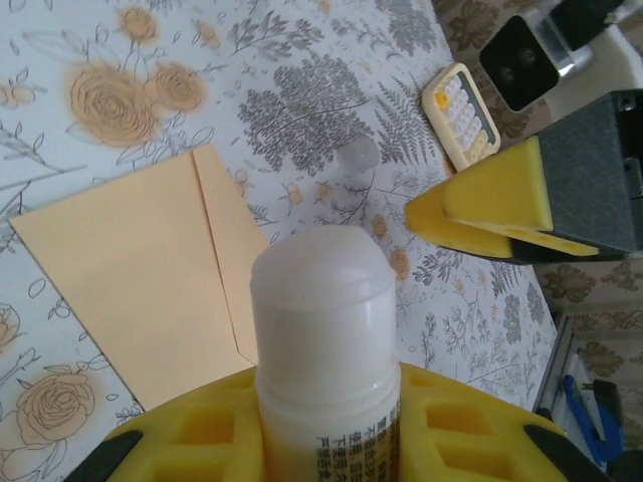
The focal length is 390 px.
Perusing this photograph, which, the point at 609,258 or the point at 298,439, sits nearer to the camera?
the point at 298,439

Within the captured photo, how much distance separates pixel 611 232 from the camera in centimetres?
14.0

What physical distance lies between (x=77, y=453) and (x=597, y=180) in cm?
22.9

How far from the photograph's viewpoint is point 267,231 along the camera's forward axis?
25.2 centimetres

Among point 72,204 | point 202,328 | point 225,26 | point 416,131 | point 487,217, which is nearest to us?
point 487,217

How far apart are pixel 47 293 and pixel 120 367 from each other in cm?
4.4

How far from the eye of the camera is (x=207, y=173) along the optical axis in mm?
229

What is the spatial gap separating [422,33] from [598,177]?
417mm

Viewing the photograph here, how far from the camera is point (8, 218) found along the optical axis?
0.160 meters

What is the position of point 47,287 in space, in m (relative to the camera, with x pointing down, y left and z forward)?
(0.020, 0.118, 0.164)

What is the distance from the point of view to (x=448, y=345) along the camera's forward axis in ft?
1.218

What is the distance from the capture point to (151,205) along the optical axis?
202mm

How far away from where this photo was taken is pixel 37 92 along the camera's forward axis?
178mm

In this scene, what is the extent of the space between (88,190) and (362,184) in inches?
8.17

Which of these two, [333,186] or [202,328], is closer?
[202,328]

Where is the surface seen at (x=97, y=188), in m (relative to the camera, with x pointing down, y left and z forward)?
(-0.026, 0.108, 0.186)

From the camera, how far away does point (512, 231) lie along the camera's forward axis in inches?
5.89

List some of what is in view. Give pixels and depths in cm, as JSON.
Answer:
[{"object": "white glue stick", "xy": [322, 331], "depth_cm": 5.3}]
